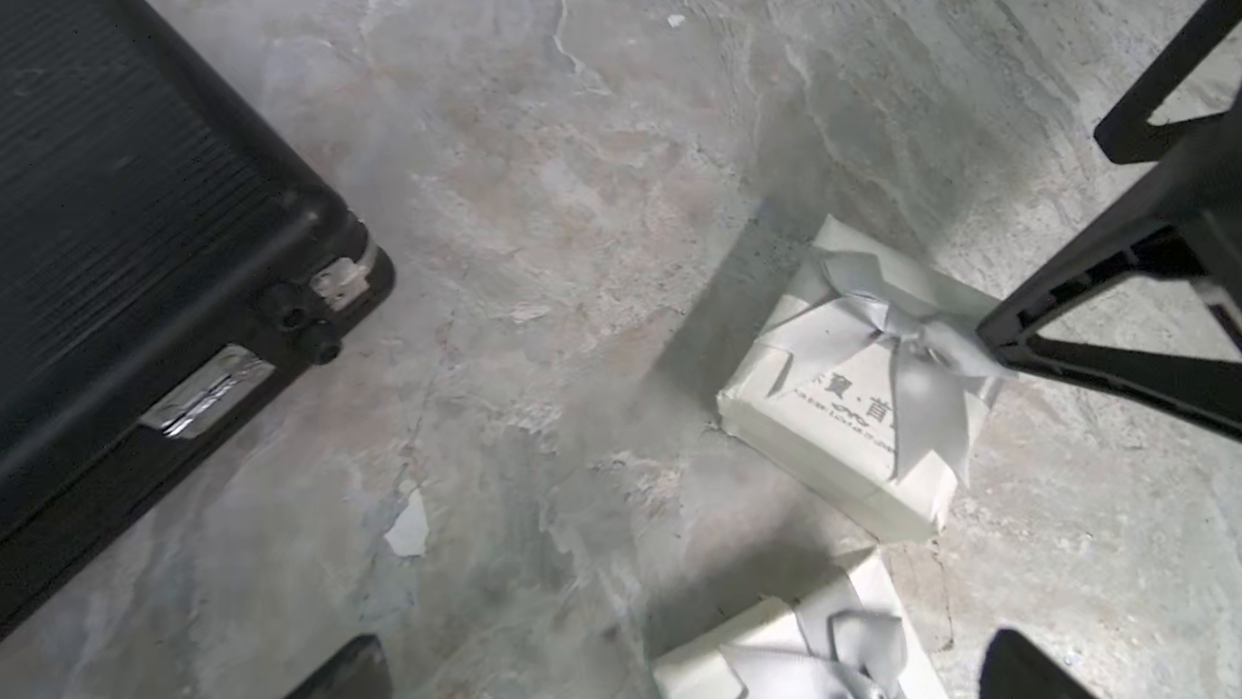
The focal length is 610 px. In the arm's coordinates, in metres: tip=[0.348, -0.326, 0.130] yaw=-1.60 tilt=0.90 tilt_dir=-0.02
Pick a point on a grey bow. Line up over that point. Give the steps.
Grey bow: at (836, 698)
Spot straight below the gripper: (691, 624)
Gap right in the picture ≈ 0.040 m
Gap up in the picture ≈ -0.017 m
Picture right, in the arm's axes = (cos(yaw), sin(yaw)) = (cos(-1.60), sin(-1.60)) = (-0.029, -1.000)
Picture up, in the arm's axes = (-sin(yaw), cos(yaw)) = (1.000, -0.029)
Move = gap right * picture right + gap up * picture up = 0.040 * (-0.029, -1.000) + (-0.017) * (1.000, -0.029) = (-0.018, -0.040) m
Target = tip + move = (0.348, -0.326) + (-0.018, -0.040) = (0.330, -0.366) m
Length of the move = sqrt((-0.018)^2 + (-0.040)^2) = 0.044 m
Lined up already (within 0.02 m)? 0.044 >= 0.02, so no
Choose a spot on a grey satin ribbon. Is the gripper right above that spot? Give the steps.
Grey satin ribbon: at (836, 328)
Spot straight below the gripper: (691, 624)
Gap right in the picture ≈ 0.047 m
Gap up in the picture ≈ 0.078 m
Picture right, in the arm's axes = (cos(yaw), sin(yaw)) = (cos(-1.60), sin(-1.60)) = (-0.029, -1.000)
Picture up, in the arm's axes = (-sin(yaw), cos(yaw)) = (1.000, -0.029)
Move = gap right * picture right + gap up * picture up = 0.047 * (-0.029, -1.000) + 0.078 * (1.000, -0.029) = (0.077, -0.049) m
Target = tip + move = (0.348, -0.326) + (0.077, -0.049) = (0.425, -0.375) m
Length of the move = sqrt(0.077^2 + (-0.049)^2) = 0.091 m
Lined up (within 0.02 m)? 0.091 >= 0.02, so no
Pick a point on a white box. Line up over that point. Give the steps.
White box: at (818, 426)
Spot straight below the gripper: (691, 624)
Gap right in the picture ≈ 0.039 m
Gap up in the picture ≈ 0.050 m
Picture right, in the arm's axes = (cos(yaw), sin(yaw)) = (cos(-1.60), sin(-1.60)) = (-0.029, -1.000)
Picture up, in the arm's axes = (-sin(yaw), cos(yaw)) = (1.000, -0.029)
Move = gap right * picture right + gap up * picture up = 0.039 * (-0.029, -1.000) + 0.050 * (1.000, -0.029) = (0.049, -0.040) m
Target = tip + move = (0.348, -0.326) + (0.049, -0.040) = (0.397, -0.366) m
Length of the move = sqrt(0.049^2 + (-0.040)^2) = 0.063 m
Lined up already (within 0.02 m)? 0.063 >= 0.02, so no
